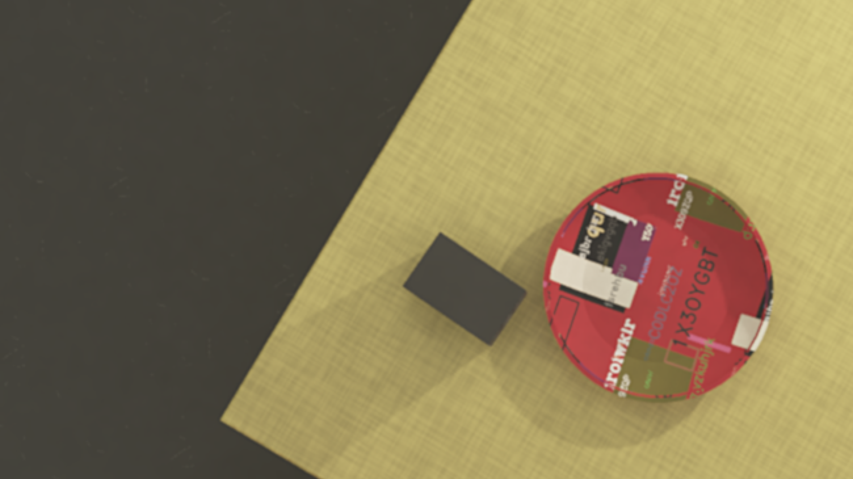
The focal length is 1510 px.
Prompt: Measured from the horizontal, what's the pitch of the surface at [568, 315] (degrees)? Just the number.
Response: 32

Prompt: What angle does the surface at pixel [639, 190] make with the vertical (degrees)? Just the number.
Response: 55

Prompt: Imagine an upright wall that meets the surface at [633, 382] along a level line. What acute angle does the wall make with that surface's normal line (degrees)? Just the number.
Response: 35

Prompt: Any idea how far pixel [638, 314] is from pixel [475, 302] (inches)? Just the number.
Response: 5.4

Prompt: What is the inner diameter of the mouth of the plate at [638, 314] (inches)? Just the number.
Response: 6.7

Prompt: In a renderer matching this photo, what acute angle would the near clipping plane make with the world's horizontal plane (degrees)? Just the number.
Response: 7

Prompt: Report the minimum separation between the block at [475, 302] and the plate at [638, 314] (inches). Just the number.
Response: 0.5

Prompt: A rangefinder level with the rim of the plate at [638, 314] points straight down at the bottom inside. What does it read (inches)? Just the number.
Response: 0.7

